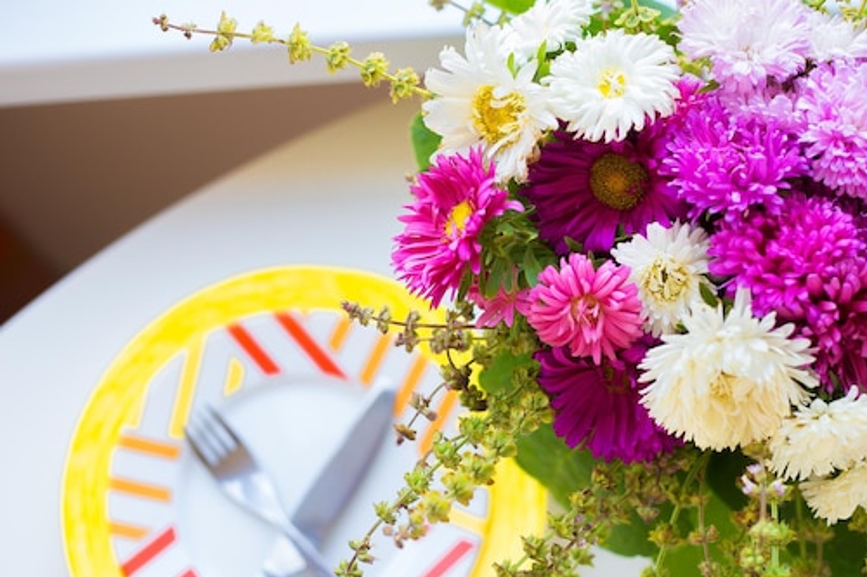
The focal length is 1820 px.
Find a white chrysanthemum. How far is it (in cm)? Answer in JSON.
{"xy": [725, 376], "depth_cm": 67.7}
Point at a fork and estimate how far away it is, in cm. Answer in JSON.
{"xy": [276, 513], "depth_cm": 97.3}
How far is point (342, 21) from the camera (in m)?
1.07
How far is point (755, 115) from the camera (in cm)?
70.3
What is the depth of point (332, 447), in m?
1.00
